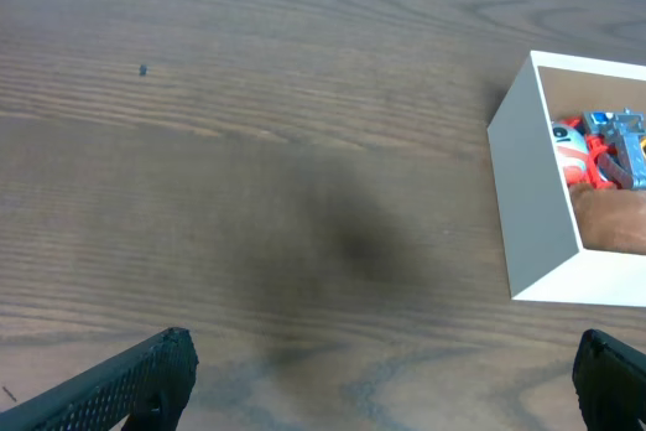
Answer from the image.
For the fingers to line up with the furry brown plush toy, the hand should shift 178 mm right.
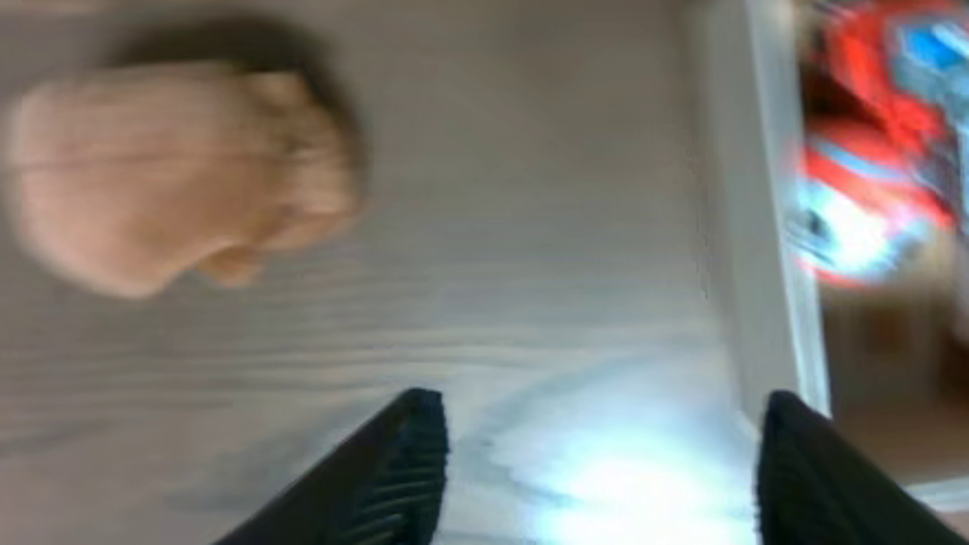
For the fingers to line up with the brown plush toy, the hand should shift 132 mm left.
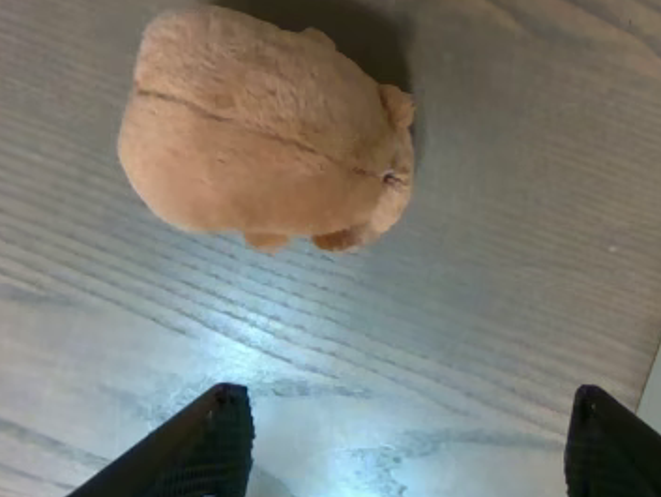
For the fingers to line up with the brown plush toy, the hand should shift 41 mm left.
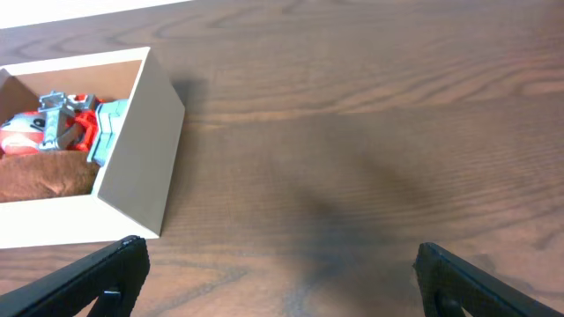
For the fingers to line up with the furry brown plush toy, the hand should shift 218 mm left.
